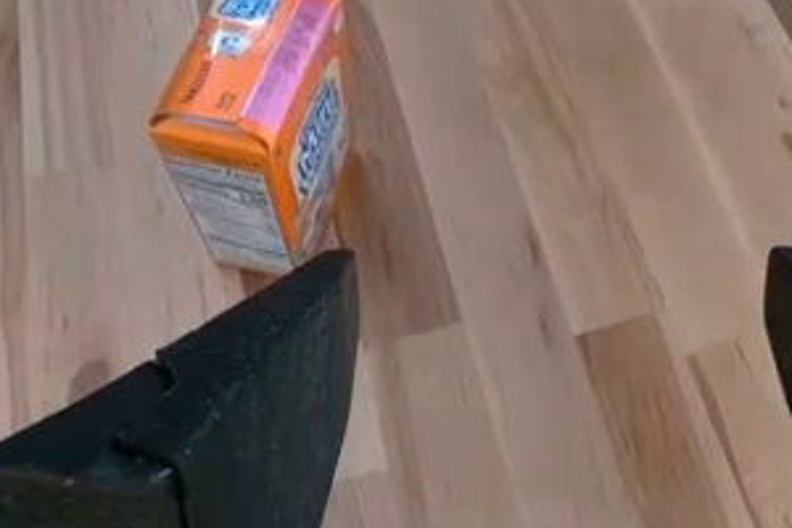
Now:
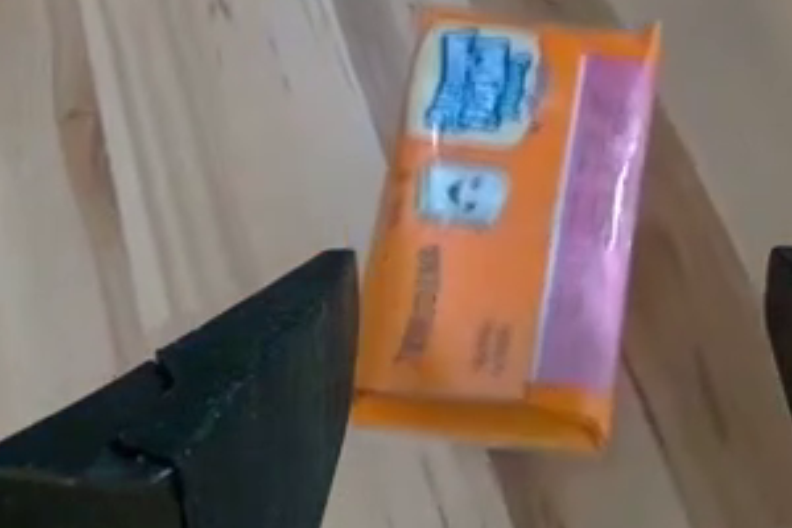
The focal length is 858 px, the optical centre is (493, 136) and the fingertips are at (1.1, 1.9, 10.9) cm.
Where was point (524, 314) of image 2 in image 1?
[244, 91]
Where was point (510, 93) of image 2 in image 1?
[262, 5]
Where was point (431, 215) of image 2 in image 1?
[210, 48]
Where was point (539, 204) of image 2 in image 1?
[263, 51]
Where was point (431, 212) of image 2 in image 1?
[211, 47]
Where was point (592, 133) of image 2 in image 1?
[297, 27]
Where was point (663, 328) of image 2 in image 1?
[362, 213]
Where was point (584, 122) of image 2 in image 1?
[294, 22]
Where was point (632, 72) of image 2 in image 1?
[324, 6]
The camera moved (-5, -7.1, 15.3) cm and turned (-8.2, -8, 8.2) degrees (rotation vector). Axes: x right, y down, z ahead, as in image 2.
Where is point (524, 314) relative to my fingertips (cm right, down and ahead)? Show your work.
Match in image 1: (244, 91)
Lens distortion: small
With the camera's turn undone = (244, 91) rotated by (8.2, 8, -8.2) degrees = (354, -3)
Disparity in y = -3 − 314 = -317 px
Pixels from centre = -3 − 136 = -139 px
Depth = (focal length × move down − pixels from centre × move ahead) ÷ disparity = (858 × (-7.1) − (-139) × 15.3) ÷ (-317) = (-6091.8 − (-2126.7)) ÷ (-317) = -3965.1 ÷ (-317) = 12.5 cm
Right of the camera = (x − centre x) × depth ÷ focal length = (524 − 493) × 12.5 ÷ 858 = 0.5 cm
Down from the camera = (y − centre y) × depth ÷ focal length = (314 − 136) × 12.5 ÷ 858 = 2.6 cm
Offset = (right, down, depth) − fingertips = (0.5, 2.6, 12.5) − (1.1, 1.9, 10.9) = (-0.6, 0.7, 1.6) cm
If I closed now, would that point be between the fingertips? maybe
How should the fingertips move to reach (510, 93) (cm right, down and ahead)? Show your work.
Match in image 1: (262, 5)
Lens distortion: small
With the camera's turn undone = (262, 5) rotated by (8.2, 8, -8.2) degrees = (357, -92)
Disparity in y = -92 − 93 = -185 px
Pixels from centre = -92 − 136 = -228 px
Depth = (focal length × move down − pixels from centre × move ahead) ÷ disparity = (858 × (-7.1) − (-228) × 15.3) ÷ (-185) = (-6091.8 − (-3488.4)) ÷ (-185) = -2603.4 ÷ (-185) = 14.1 cm
Right of the camera = (x − centre x) × depth ÷ focal length = (510 − 493) × 14.1 ÷ 858 = 0.3 cm
Down from the camera = (y − centre y) × depth ÷ focal length = (93 − 136) × 14.1 ÷ 858 = -0.7 cm
Offset = (right, down, depth) − fingertips = (0.3, -0.7, 14.1) − (1.1, 1.9, 10.9) = (-0.8, -2.6, 3.2) cm
If I closed now, would that point be between the fingertips? no
